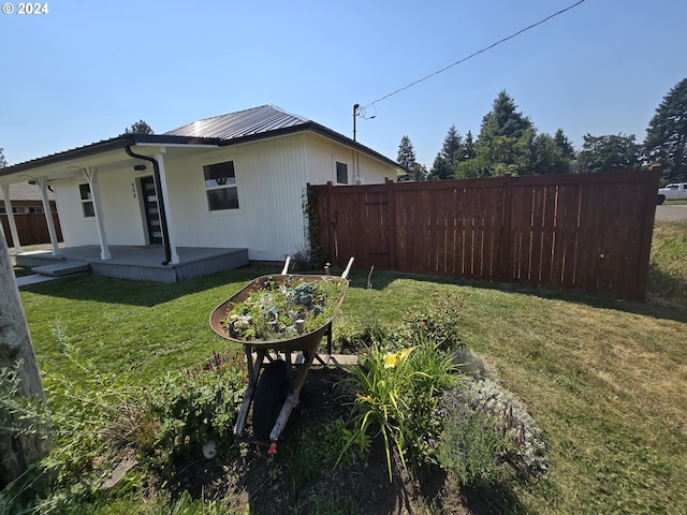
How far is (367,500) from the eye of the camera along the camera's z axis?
1.52 meters

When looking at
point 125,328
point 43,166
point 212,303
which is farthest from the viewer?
point 43,166

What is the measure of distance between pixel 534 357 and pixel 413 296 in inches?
76.7

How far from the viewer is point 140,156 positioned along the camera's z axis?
18.7 feet

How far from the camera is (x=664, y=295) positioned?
4445 mm

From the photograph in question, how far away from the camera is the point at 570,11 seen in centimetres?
589

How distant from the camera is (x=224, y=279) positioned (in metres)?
6.30

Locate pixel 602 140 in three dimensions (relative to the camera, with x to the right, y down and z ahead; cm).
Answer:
(4832, -2191, 5428)

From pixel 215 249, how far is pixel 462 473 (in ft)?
25.9

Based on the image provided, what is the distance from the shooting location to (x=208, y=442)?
1799 millimetres

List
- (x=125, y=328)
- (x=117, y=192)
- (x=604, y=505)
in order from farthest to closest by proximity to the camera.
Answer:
1. (x=117, y=192)
2. (x=125, y=328)
3. (x=604, y=505)

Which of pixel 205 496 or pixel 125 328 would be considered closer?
pixel 205 496

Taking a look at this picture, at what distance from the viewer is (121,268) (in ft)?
23.1

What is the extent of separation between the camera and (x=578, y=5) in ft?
18.7

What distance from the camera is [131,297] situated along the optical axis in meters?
5.39

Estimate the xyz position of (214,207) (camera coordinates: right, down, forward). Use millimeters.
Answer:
(-3665, -1414, 8250)

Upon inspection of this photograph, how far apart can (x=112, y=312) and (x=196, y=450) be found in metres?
3.95

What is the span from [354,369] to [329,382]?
16.5 inches

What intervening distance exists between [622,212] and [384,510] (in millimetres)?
5302

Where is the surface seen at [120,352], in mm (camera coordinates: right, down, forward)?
(-2472, 1055, 3232)

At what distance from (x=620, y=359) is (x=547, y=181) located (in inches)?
121

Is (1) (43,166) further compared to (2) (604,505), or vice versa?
(1) (43,166)

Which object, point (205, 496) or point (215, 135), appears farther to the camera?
point (215, 135)
